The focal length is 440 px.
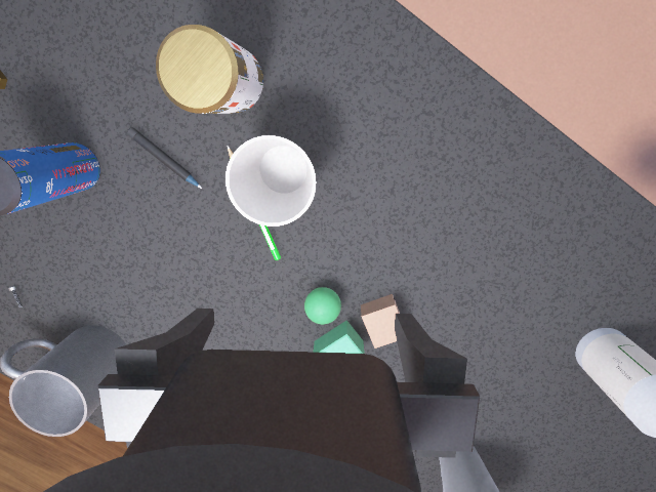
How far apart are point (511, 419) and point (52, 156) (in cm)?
61.3

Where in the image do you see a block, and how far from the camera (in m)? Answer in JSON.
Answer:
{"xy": [380, 320], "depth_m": 0.502}

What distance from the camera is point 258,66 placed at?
0.44 metres

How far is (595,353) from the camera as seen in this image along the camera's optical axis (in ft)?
1.66

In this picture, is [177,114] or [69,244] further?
[69,244]

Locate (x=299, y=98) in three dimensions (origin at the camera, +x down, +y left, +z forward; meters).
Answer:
(-0.156, 0.030, 0.464)

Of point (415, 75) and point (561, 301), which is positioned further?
point (561, 301)

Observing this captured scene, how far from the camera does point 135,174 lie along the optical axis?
1.620ft

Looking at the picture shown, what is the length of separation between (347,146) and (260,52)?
13.1cm

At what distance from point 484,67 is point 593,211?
33.84 inches

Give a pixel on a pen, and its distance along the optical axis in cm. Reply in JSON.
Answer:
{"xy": [161, 156], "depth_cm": 47.6}

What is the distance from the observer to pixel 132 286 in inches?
21.05

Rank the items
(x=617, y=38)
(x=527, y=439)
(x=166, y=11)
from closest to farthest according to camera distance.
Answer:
1. (x=166, y=11)
2. (x=527, y=439)
3. (x=617, y=38)

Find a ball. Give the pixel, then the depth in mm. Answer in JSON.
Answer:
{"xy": [322, 305], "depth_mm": 489}

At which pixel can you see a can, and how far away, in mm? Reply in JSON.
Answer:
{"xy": [207, 72], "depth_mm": 344}

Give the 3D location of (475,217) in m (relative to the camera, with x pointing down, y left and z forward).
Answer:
(-0.032, -0.166, 0.495)

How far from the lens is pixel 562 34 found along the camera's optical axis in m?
1.17

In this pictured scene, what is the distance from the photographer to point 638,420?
1.410ft

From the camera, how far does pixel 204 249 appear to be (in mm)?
517

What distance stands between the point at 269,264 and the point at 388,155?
0.616 feet

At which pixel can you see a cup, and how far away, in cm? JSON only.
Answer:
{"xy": [271, 180], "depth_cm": 48.6}

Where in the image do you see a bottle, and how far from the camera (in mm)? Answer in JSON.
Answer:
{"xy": [621, 374], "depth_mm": 459}

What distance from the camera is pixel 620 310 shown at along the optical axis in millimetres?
521
